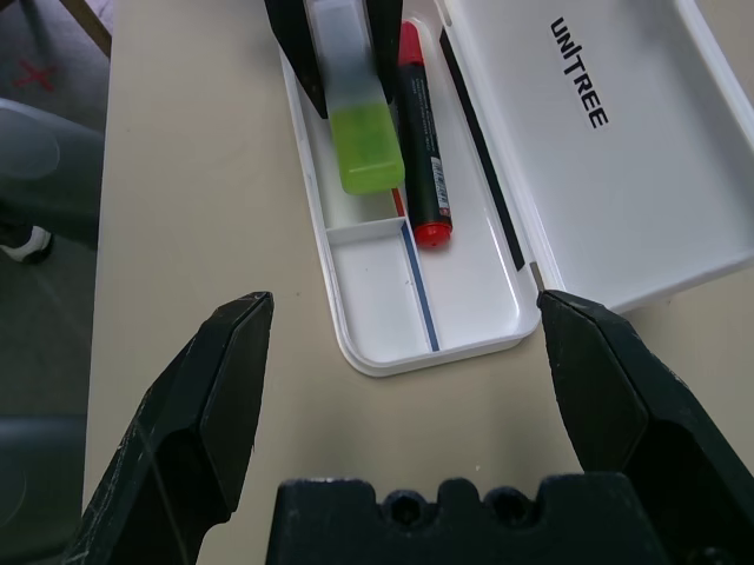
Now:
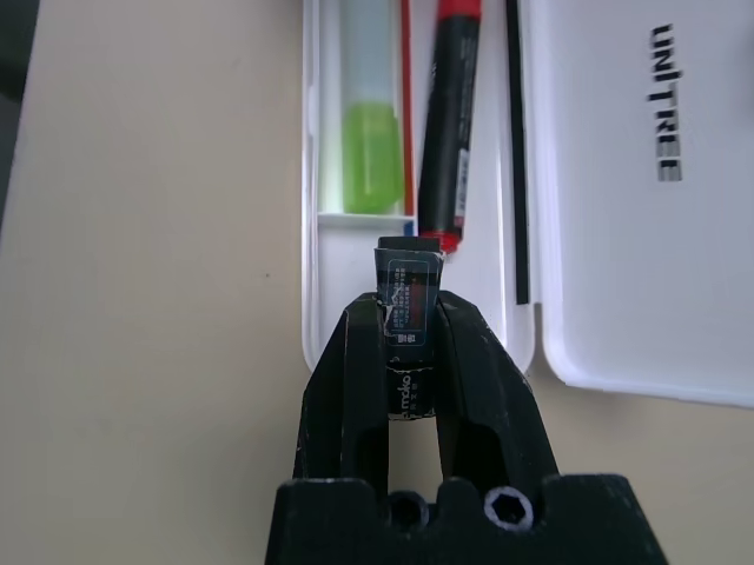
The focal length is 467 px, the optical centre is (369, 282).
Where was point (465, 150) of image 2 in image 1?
[436, 157]
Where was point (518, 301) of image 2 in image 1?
[518, 267]
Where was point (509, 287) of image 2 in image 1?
[506, 258]
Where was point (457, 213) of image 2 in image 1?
[441, 205]
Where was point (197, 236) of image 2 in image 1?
[235, 270]
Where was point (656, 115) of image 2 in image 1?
[574, 82]
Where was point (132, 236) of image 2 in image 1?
[186, 280]
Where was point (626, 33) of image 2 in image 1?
[534, 35]
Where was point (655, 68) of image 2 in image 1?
[562, 50]
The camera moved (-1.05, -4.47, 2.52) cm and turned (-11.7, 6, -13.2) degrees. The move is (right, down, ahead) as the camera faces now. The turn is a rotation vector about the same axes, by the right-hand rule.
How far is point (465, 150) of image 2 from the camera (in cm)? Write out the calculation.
In image 1: (436, 157)
Lens distortion: small
With the camera's turn undone = (436, 157) rotated by (11.7, -6, 13.2) degrees = (430, 65)
Shift in y = 65 - 150 = -85 px
Pixels from centre = 65 - 282 = -217 px
Depth = (focal length · move down - pixels from centre · move ahead) / shift = (467 · (-4.47) - (-217) · 2.52) / (-85) = (-2087.49 - (-546.84)) / (-85) = -1540.65 / (-85) = 18.1 cm
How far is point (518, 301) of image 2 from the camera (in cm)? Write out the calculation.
In image 1: (518, 267)
Lens distortion: small
With the camera's turn undone = (518, 267) rotated by (11.7, -6, 13.2) degrees = (479, 201)
Shift in y = 201 - 301 = -100 px
Pixels from centre = 201 - 282 = -81 px
Depth = (focal length · move down - pixels from centre · move ahead) / shift = (467 · (-4.47) - (-81) · 2.52) / (-100) = (-2087.49 - (-204.12)) / (-100) = -1883.37 / (-100) = 18.8 cm
